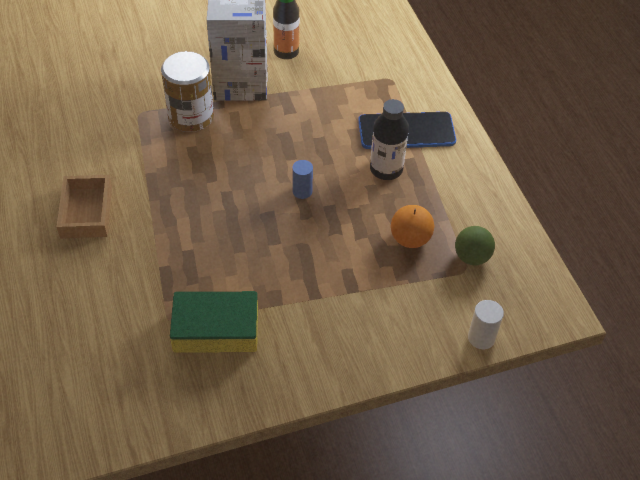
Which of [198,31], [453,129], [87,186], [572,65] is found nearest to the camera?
[87,186]

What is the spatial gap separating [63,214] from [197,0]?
0.546 metres

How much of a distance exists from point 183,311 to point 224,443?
0.605 feet

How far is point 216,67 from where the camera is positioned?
149.1 centimetres

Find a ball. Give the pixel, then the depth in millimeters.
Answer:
[474, 245], 1310 millimeters

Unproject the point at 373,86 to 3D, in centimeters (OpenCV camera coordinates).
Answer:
(9.0, -25.9, 157.7)

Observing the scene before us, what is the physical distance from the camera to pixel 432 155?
1483mm

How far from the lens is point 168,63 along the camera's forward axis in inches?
56.62

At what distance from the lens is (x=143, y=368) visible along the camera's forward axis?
123.6 centimetres

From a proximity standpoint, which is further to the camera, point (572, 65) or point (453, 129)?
point (572, 65)

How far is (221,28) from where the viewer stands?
1429 mm

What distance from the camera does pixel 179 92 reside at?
1430 millimetres

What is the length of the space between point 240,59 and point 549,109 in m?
1.185

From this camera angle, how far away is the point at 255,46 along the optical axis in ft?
4.783

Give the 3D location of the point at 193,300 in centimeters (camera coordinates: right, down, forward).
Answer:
(-17.0, 8.1, 125.5)

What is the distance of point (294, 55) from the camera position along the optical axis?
1.614 m

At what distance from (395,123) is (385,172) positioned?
96 millimetres

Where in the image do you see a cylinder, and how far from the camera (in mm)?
[302,179], 1386 mm
